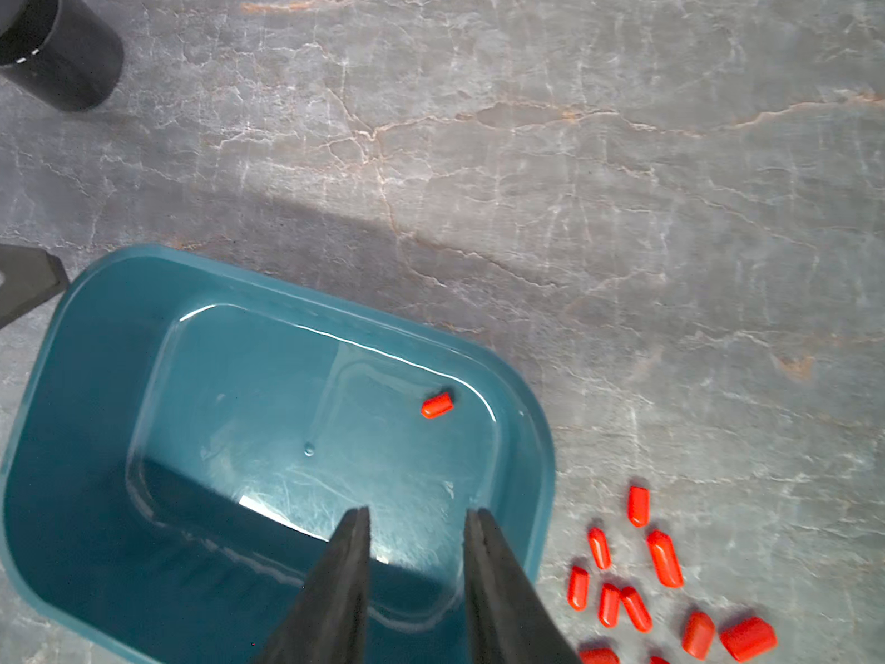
| wrist-cam fingertip alignment to the black cylindrical cup at pixel x=33, y=47 | 8.6 inches to the left / 4.8 inches up |
| fingertips to the black cylindrical cup at pixel x=33, y=47 along approach axis | 7.5 inches |
